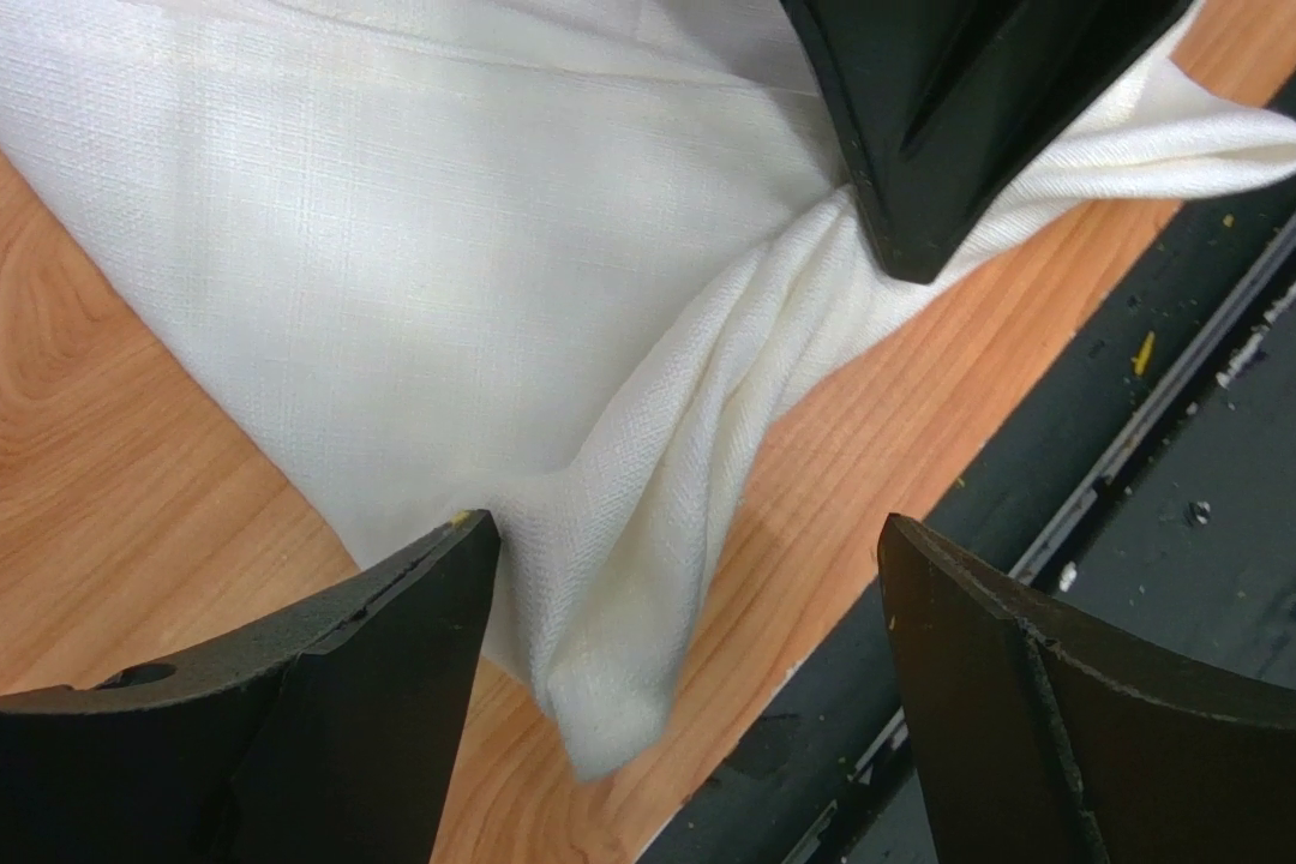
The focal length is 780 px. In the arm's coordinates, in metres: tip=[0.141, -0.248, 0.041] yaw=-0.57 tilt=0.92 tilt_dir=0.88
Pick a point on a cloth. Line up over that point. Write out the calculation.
Cloth: pixel (465, 220)
Spot straight below the gripper: (684, 537)
Gap right in the image ≈ -0.047 m
Gap up in the image ≈ 0.067 m
Image right, in the arm's axes = (cos(yaw), sin(yaw)) = (cos(-0.57), sin(-0.57)) = (0.842, -0.540)
Image up, in the arm's axes = (-sin(yaw), cos(yaw)) = (0.540, 0.842)
Move = gap right × image right + gap up × image up = -0.047 × (0.842, -0.540) + 0.067 × (0.540, 0.842) = (-0.003, 0.082) m
New position = tip + move = (0.141, -0.248) + (-0.003, 0.082) = (0.138, -0.166) m
Length of the move = √((-0.003)² + 0.082²) = 0.082 m
Lined up to begin with (within 0.02 m)? 0.082 ≥ 0.02, so no
